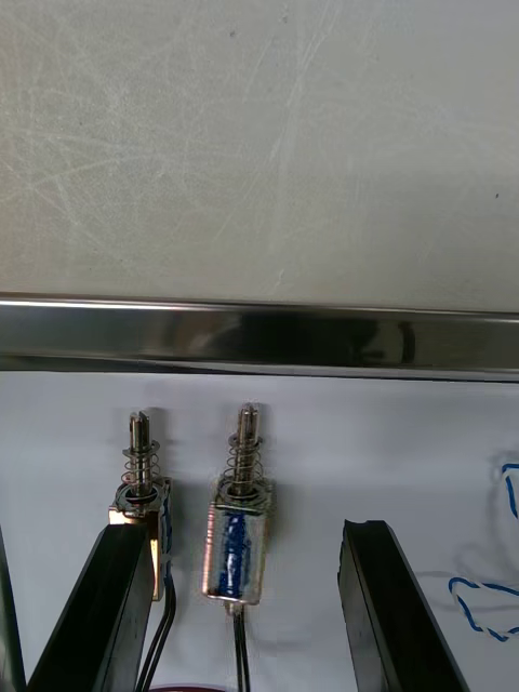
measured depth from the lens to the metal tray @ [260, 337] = 112 millimetres
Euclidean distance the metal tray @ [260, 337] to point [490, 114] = 77 millimetres
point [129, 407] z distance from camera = 118 millimetres
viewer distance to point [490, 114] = 99 millimetres
